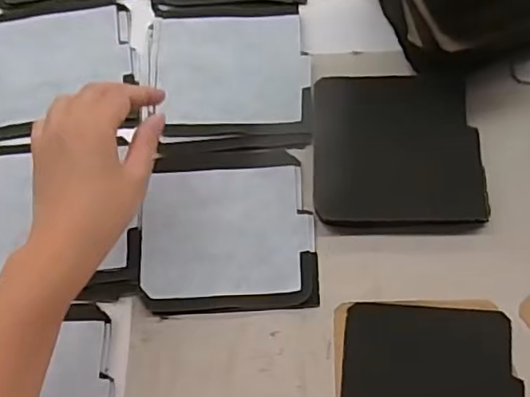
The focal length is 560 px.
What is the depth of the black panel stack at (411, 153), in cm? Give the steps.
Edges: (313, 153), (481, 153)
True size ≈ 14.0 cm
Apparent size = 481 − 313 = 168 px
Depth = focal length × true size ÷ apparent size = 560 × 14.0 ÷ 168 = 46.7 cm
